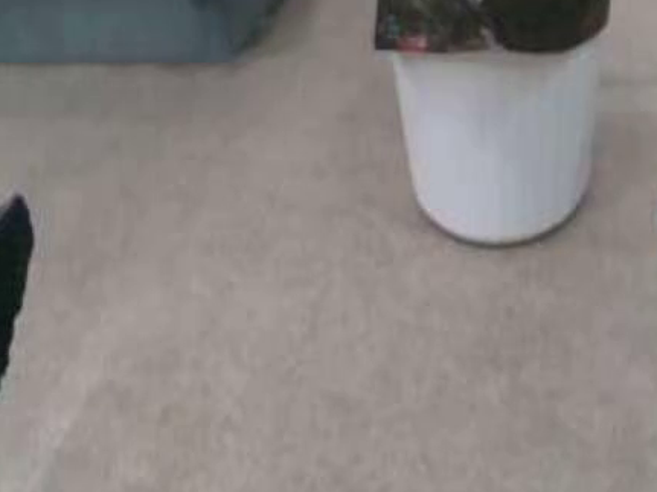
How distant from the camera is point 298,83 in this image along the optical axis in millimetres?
1125

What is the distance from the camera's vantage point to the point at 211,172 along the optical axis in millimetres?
998

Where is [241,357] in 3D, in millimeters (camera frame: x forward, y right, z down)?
(760, -91, 84)

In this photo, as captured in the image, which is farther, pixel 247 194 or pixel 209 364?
pixel 247 194

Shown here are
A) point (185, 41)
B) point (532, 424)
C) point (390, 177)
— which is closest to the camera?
point (532, 424)

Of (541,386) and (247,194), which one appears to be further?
(247,194)

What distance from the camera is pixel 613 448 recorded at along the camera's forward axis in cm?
62.0

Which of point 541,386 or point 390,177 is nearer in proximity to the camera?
point 541,386

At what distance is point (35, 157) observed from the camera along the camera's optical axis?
1112mm

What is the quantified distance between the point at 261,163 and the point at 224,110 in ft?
0.47

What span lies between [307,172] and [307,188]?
0.02 meters

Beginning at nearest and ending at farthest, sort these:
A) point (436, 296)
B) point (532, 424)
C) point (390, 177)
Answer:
point (532, 424) → point (436, 296) → point (390, 177)

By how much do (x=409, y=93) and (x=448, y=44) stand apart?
10.0 centimetres

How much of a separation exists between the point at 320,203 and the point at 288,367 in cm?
22.3

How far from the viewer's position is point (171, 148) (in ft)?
3.46

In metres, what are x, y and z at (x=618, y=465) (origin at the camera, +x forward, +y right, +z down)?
(0.609, 0.225, 0.128)

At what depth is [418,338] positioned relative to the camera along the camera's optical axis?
2.409ft

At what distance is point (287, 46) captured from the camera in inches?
47.68

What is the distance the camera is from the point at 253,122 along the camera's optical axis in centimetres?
107.1

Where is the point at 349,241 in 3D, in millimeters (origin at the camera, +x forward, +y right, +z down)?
(861, 21, -4)

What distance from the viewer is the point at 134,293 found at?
0.85 m

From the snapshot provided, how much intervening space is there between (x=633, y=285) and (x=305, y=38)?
2.138 feet

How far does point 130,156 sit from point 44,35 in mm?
413
